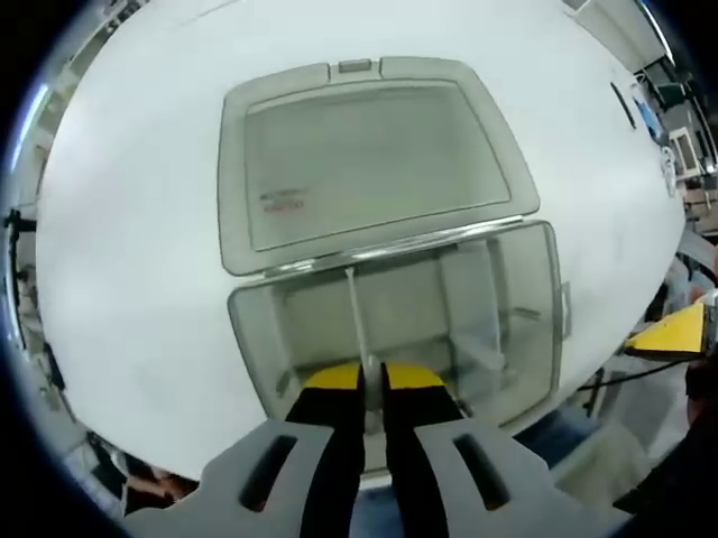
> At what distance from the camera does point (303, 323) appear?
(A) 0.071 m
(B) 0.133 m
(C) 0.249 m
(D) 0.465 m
(B) 0.133 m
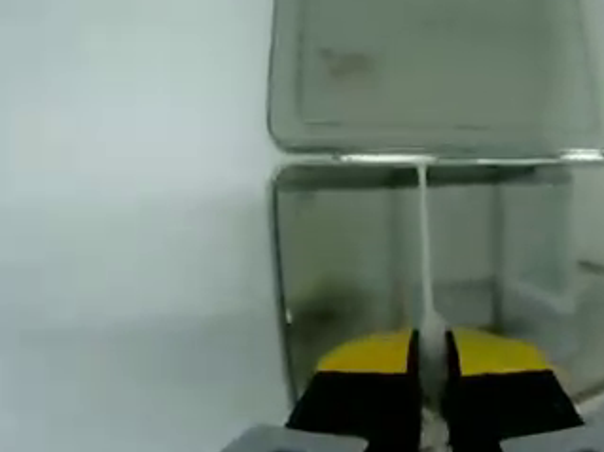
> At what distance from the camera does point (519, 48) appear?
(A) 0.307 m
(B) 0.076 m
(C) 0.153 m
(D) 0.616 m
(C) 0.153 m
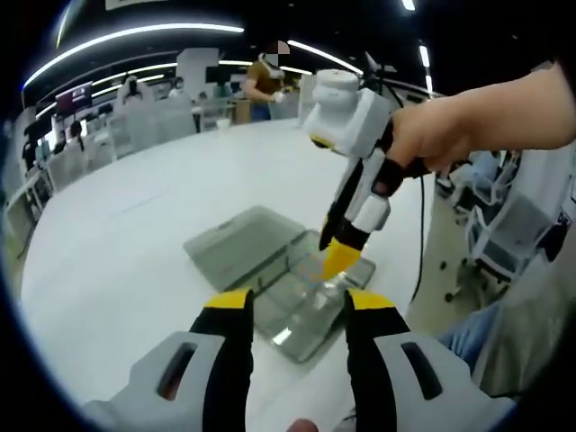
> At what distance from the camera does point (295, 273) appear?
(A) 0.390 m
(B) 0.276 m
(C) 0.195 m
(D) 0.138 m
(B) 0.276 m
